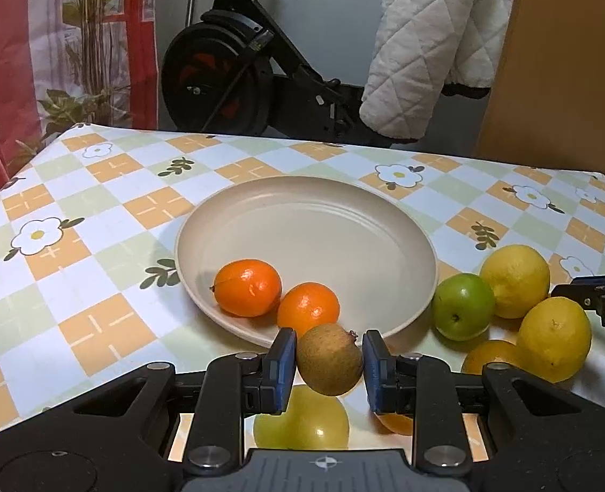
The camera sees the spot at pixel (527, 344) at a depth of 0.23 metres.
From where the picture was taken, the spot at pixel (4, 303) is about 0.25 metres away.
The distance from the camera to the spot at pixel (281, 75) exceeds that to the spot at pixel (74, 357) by 0.94 metres.
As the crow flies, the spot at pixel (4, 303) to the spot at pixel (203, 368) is 0.18 metres.
